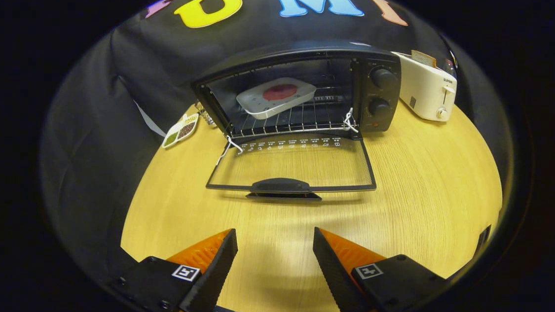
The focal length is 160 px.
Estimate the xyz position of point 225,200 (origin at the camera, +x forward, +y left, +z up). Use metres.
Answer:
(0.266, 0.094, -0.091)

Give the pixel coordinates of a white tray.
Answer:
[258,102]

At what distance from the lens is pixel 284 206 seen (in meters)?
0.232

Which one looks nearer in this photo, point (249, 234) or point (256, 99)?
point (249, 234)

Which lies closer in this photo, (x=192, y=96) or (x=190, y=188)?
(x=190, y=188)

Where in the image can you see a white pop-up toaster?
(428, 87)

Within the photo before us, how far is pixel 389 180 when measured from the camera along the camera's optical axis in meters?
0.210

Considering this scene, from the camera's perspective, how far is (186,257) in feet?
0.242

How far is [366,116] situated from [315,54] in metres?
0.145

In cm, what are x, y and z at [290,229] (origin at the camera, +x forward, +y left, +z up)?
(20.0, -1.9, -11.7)

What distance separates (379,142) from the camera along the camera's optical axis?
275 millimetres

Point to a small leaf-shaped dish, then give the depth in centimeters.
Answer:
(180, 130), 51.0 centimeters

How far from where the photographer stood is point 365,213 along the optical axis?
0.609 ft

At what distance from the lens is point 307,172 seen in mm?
268

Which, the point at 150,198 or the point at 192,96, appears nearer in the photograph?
the point at 150,198

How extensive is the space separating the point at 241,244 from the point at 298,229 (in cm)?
8.9

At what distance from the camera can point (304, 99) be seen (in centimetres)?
33.3

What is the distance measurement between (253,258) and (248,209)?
0.093 metres

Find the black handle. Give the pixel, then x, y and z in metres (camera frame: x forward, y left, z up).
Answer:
(281,186), at (0.221, -0.006, -0.049)

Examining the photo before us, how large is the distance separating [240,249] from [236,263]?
2.9 centimetres

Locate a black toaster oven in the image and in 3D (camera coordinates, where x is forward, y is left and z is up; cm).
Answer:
(376, 92), at (19.4, -15.4, 11.7)

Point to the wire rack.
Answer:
(302, 117)

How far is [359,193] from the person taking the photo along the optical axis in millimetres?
212
